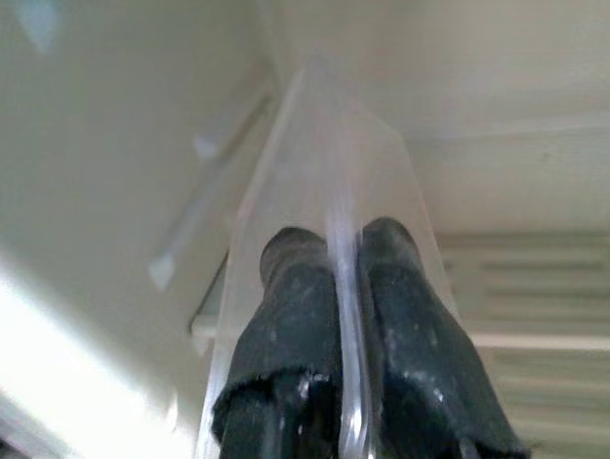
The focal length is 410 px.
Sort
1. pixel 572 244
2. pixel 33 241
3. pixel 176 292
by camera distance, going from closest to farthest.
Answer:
pixel 33 241, pixel 176 292, pixel 572 244

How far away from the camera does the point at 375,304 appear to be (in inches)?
2.58

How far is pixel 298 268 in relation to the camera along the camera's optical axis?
74 mm

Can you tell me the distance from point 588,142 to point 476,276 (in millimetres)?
152

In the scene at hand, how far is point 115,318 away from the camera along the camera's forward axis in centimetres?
19.3

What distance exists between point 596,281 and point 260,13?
1.256 feet

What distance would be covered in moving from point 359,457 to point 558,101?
358 mm

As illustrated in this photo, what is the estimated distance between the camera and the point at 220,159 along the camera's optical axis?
0.284m

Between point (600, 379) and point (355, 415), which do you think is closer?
point (355, 415)

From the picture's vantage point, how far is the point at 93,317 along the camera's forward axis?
0.181 meters

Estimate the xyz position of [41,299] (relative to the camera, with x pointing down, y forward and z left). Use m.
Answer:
(0.027, 0.157, 0.100)

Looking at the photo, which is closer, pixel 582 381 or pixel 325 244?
pixel 325 244

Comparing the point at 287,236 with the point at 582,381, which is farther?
the point at 582,381

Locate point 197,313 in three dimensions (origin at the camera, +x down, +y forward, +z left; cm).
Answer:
(5.2, 25.5, 6.6)

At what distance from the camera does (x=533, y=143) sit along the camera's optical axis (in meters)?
0.352

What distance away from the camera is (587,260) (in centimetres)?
38.9

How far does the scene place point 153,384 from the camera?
217 mm

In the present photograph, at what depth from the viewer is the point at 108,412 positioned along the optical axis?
0.190 m

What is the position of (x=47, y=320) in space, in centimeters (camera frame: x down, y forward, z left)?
(3.5, 16.0, 10.0)

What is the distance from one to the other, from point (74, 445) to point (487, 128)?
1.182 feet

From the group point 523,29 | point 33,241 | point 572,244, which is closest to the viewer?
point 33,241

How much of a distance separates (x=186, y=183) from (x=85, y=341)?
0.350ft

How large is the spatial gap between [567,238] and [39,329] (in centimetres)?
44.6
